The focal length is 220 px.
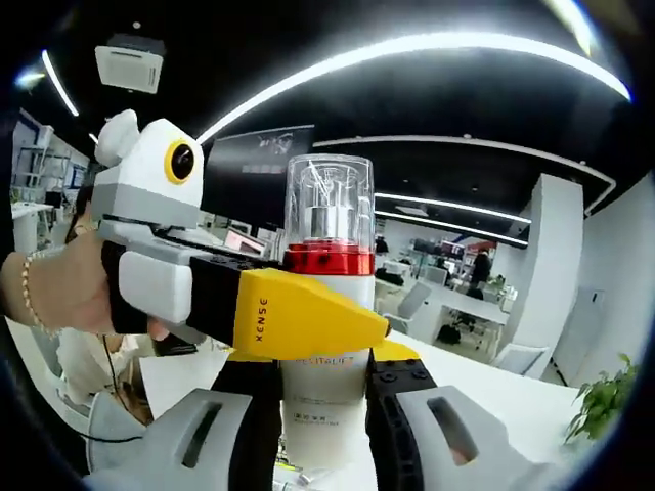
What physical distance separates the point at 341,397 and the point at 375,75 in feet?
8.253

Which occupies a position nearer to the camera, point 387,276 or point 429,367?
point 429,367

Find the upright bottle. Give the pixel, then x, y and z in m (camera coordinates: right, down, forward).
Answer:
(325, 393), at (0.001, 0.060, 0.074)

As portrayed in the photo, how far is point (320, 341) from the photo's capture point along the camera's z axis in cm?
6.4

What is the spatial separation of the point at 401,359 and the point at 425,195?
17.191 feet

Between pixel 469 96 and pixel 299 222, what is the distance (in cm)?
256.1

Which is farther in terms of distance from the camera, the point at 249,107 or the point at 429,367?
the point at 249,107

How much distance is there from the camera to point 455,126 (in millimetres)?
2025

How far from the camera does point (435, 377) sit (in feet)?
2.198

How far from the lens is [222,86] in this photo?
1968mm

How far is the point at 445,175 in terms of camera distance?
131.46 inches

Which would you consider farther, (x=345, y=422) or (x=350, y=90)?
(x=350, y=90)

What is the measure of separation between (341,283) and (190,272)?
53 millimetres

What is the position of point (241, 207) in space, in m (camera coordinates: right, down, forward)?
(-0.291, -0.136, 0.712)

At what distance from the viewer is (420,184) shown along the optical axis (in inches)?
162.54

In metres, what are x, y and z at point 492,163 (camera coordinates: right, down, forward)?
(2.553, -1.258, 2.366)

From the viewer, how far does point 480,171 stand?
2730 mm

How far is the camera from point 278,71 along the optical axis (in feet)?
5.675
